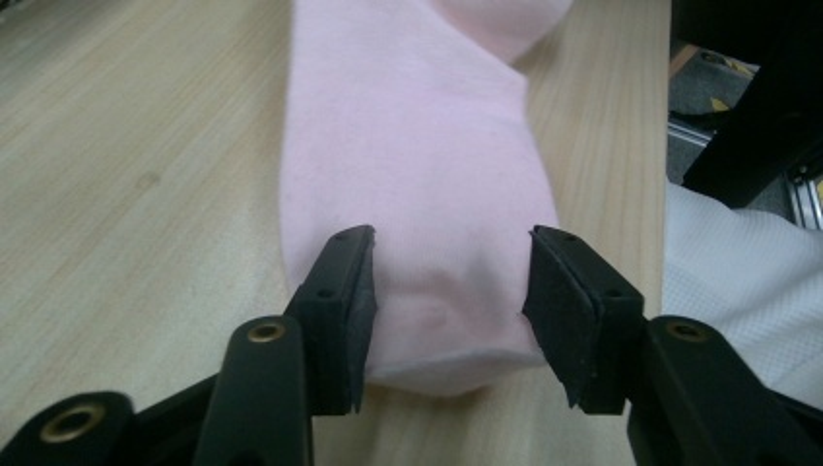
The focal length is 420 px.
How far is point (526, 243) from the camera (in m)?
0.11
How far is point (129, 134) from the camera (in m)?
0.12
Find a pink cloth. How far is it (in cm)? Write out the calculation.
Pixel: (412, 160)
Edges: (280, 183), (551, 200)
Size in the image = √((551 - 280)² + (200 - 183)²) = 272 px
True size ≈ 7.8 cm
Depth = focal length · true size / size in the image = 420 · 7.8 / 272 = 12.0 cm
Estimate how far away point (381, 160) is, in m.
0.12
